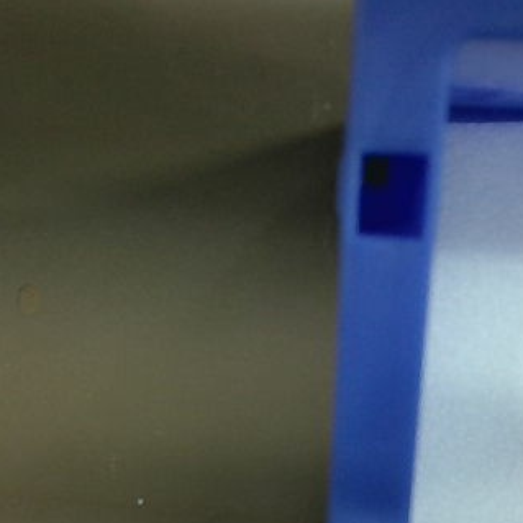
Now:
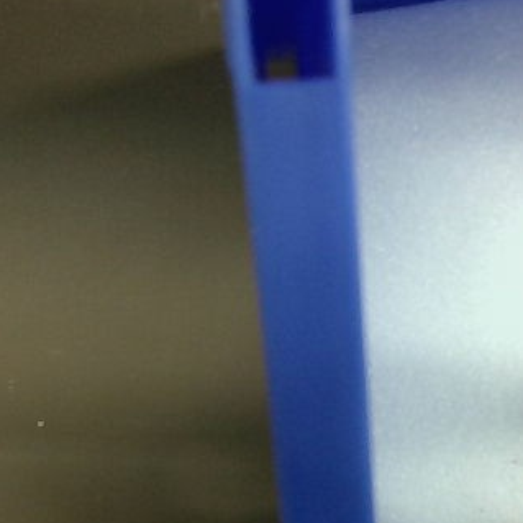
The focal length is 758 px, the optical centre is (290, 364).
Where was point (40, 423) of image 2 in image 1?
[139, 501]
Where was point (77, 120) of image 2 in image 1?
[188, 212]
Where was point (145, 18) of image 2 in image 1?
[257, 117]
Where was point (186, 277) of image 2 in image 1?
[286, 363]
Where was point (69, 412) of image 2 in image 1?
[167, 490]
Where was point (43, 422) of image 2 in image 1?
[143, 500]
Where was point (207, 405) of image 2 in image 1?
[302, 488]
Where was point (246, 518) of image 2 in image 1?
out of view
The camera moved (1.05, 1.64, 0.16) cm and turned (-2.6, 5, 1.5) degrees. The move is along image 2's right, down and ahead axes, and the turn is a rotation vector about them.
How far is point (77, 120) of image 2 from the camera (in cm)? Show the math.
Same point in image 1: (188, 212)
Lens distortion: small
With the camera's turn undone = (188, 212) rotated by (2.6, -5, -1.5) degrees = (114, 177)
Shift in y = 177 - 120 = 57 px
Pixels from centre = 177 - 364 = -187 px
Depth = (focal length × move down - pixels from centre × move ahead) / shift = (758 × 1.64 - (-187) × 0.16) / 57 = (1243.12 - (-29.92)) / 57 = 1273.04 / 57 = 22.3 cm
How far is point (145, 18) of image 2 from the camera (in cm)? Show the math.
Same point in image 1: (257, 117)
Lens distortion: small
With the camera's turn undone = (257, 117) rotated by (2.6, -5, -1.5) degrees = (182, 78)
Shift in y = 78 - 18 = 60 px
Pixels from centre = 78 - 364 = -286 px
Depth = (focal length × move down - pixels from centre × move ahead) / shift = (758 × 1.64 - (-286) × 0.16) / 60 = (1243.12 - (-45.76)) / 60 = 1288.88 / 60 = 21.5 cm
